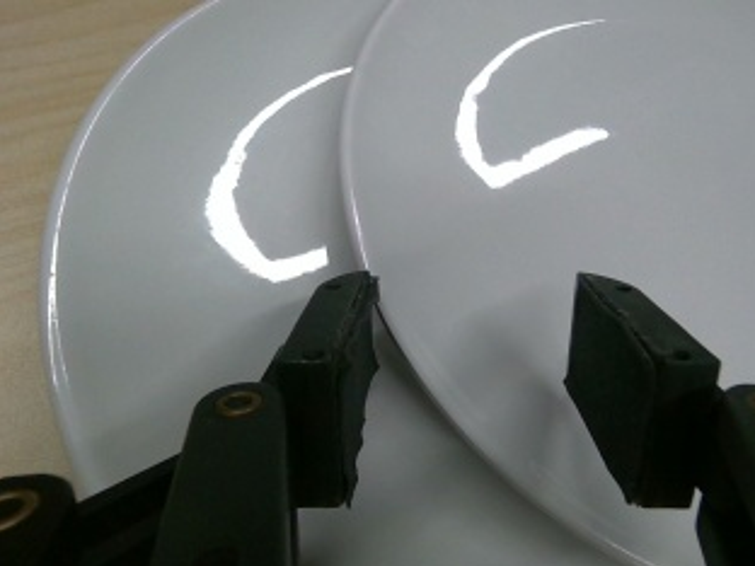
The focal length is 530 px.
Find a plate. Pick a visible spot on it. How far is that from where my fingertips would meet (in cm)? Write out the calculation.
Where the fingertips would meet: pixel (475, 325), depth: about 11.4 cm
Plate: pixel (197, 235), depth: about 10.2 cm
Ahead = object depth - fingertip depth = 10.2 - 11.4 = -1.2 cm
Right of the fingertips: about -5.5 cm
Down from the fingertips: about -1.8 cm
Distance = sqrt(ahead^2 + right^2 + down^2) = sqrt((-1.2)^2 + (-5.5)^2 + (-1.8)^2) = 5.9 cm
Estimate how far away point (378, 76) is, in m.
0.134
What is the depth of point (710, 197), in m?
0.160
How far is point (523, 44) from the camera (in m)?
0.157
